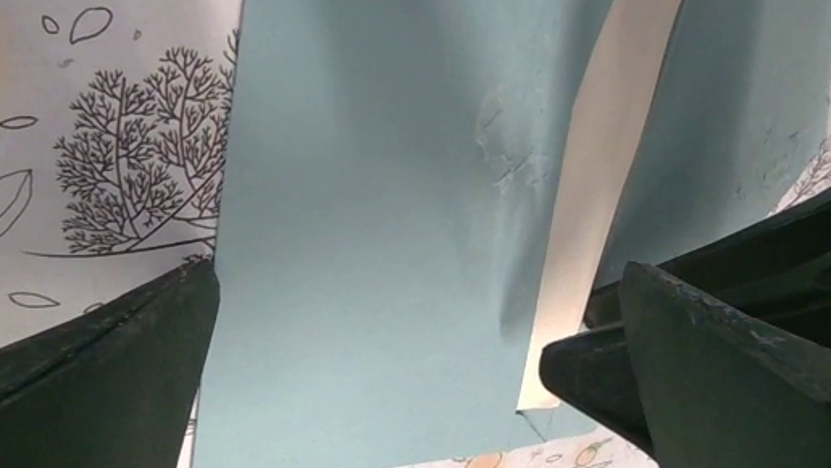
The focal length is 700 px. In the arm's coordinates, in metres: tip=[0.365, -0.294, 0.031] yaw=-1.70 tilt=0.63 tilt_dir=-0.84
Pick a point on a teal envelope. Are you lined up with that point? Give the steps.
Teal envelope: at (383, 120)
Spot straight below the gripper: (377, 238)
Offset right in the image: about 0.001 m
Offset up in the image: about 0.029 m
Image right, in the arm's axes = (cos(yaw), sin(yaw)) = (cos(-1.70), sin(-1.70)) = (-0.129, -0.992)
Image up, in the arm's axes = (-sin(yaw), cos(yaw)) = (0.992, -0.129)
Move = offset right * image right + offset up * image up = 0.001 * (-0.129, -0.992) + 0.029 * (0.992, -0.129) = (0.029, -0.005) m
New position = tip + move = (0.365, -0.294) + (0.029, -0.005) = (0.394, -0.299) m
Distance to move = sqrt(0.029^2 + (-0.005)^2) = 0.029 m
Lined up (within 0.02 m)? 0.029 >= 0.02, so no
